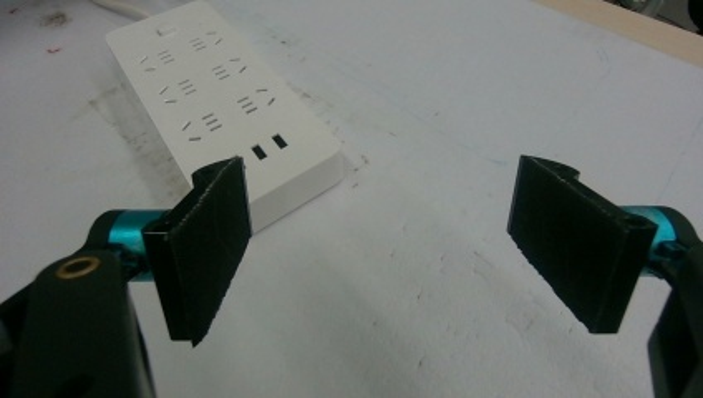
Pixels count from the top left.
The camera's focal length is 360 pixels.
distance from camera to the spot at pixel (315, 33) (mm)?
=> It's 325mm away.
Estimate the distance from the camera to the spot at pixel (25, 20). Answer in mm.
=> It's roughly 349mm from the lens.
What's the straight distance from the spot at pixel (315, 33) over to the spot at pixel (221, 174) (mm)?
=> About 270mm apart.
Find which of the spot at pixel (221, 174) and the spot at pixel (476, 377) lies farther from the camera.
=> The spot at pixel (476, 377) is further away.
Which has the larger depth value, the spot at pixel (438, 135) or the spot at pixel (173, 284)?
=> The spot at pixel (438, 135) is deeper.
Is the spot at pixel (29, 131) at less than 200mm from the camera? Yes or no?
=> No
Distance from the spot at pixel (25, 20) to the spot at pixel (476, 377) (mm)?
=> Somewhere around 489mm.
